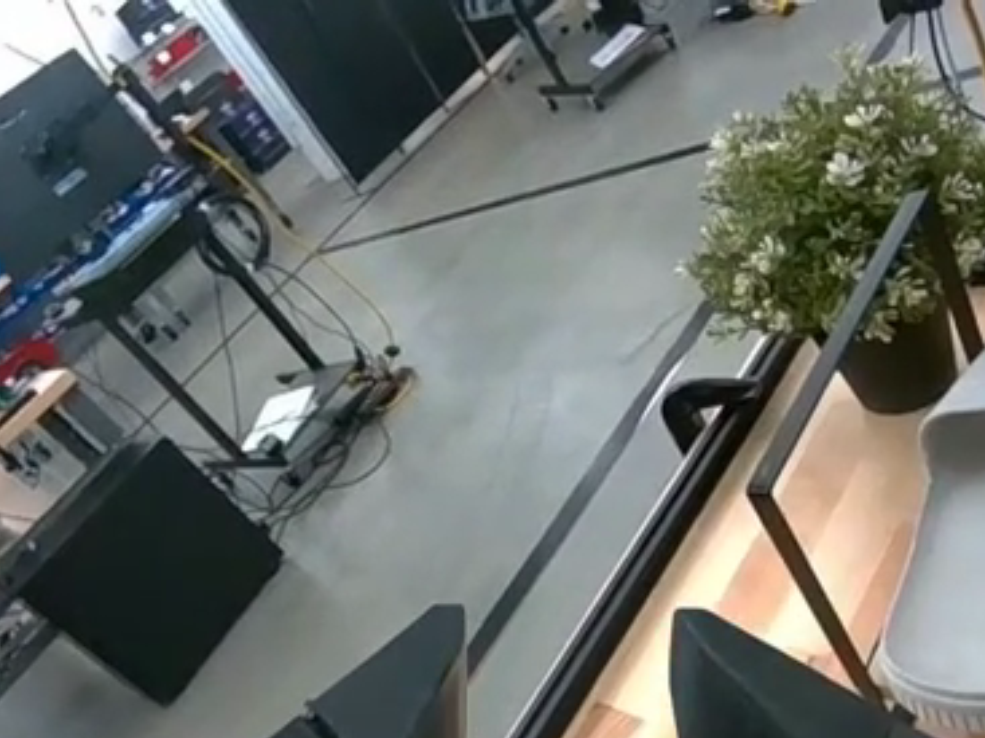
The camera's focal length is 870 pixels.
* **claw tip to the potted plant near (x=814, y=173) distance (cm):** 44.1
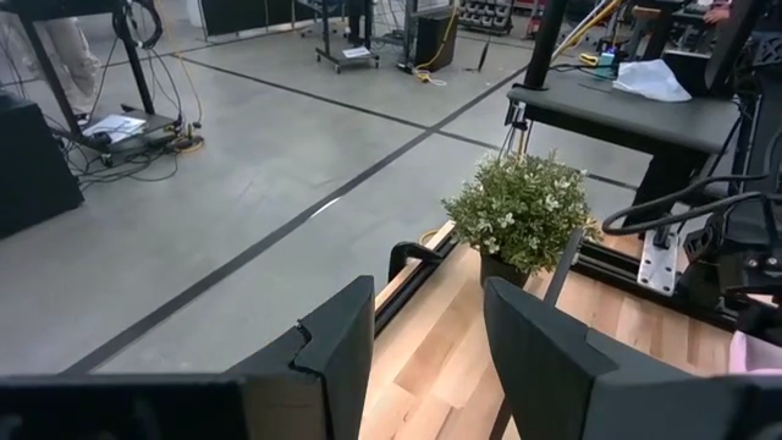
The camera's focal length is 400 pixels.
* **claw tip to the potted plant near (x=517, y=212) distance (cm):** 38.8
